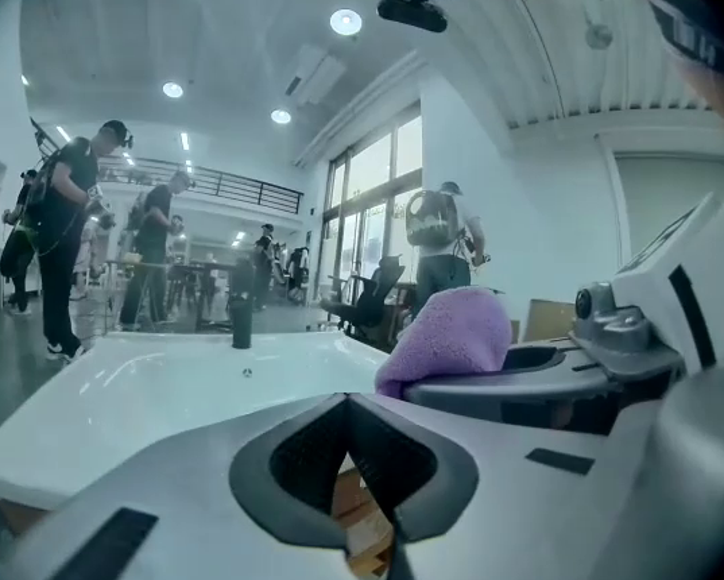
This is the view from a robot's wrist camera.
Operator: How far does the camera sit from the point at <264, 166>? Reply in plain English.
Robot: It's roughly 4.93 meters from the lens.
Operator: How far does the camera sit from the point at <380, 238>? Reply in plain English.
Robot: It's roughly 3.79 meters from the lens.
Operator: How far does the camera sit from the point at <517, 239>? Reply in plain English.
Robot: It's roughly 1.82 meters from the lens.
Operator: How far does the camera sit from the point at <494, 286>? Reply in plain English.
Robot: It's roughly 1.98 meters from the lens.
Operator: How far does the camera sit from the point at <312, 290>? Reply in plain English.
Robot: It's roughly 5.10 meters from the lens.
